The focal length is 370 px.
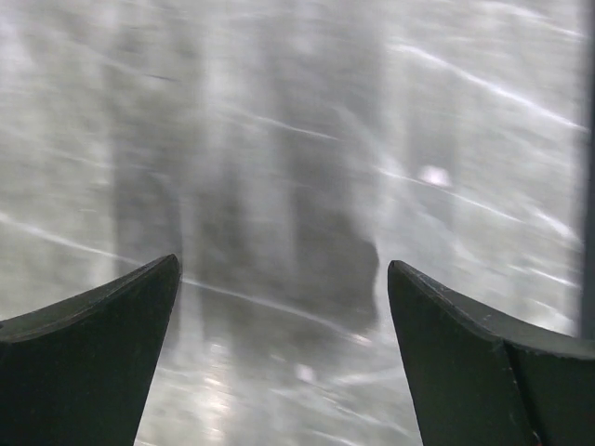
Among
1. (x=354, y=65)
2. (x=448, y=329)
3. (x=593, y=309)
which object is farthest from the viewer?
(x=593, y=309)

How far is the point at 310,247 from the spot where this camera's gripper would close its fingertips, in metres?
0.018

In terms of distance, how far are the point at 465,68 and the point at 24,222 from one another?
199mm

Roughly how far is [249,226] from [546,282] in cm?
14.5

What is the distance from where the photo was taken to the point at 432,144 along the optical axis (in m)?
0.162

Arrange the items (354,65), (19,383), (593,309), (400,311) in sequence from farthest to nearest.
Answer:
(593,309)
(354,65)
(400,311)
(19,383)

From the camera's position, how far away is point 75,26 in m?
0.142

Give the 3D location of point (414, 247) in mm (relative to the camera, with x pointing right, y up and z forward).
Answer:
(54, -10, 166)

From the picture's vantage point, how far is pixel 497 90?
0.163m

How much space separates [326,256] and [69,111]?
122mm

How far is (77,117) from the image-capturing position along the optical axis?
0.145 metres

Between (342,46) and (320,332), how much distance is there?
0.410 ft

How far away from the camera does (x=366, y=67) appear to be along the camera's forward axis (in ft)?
0.511

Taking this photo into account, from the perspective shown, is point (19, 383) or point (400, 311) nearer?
point (19, 383)

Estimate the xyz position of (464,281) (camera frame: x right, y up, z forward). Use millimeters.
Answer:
(79, -26, 170)

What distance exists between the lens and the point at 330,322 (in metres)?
0.165

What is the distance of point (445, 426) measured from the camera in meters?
0.092

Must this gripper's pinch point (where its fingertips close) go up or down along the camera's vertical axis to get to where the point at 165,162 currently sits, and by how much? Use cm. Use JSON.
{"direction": "up", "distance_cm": 4.4}

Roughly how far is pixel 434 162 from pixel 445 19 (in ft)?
0.204

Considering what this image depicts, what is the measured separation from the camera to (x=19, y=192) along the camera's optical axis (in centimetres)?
14.5

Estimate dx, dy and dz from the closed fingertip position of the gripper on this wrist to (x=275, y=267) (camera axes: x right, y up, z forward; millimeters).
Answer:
(-3, -1, 10)

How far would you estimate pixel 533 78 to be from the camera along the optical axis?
0.164 m

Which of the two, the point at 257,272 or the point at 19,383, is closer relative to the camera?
the point at 19,383

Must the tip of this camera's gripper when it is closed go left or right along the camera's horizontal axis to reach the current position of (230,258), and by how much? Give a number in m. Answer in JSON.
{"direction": "left", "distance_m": 0.023}

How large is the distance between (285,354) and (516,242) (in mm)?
120

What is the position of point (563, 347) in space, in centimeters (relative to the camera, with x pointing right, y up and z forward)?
(4.8, -2.2, 6.4)
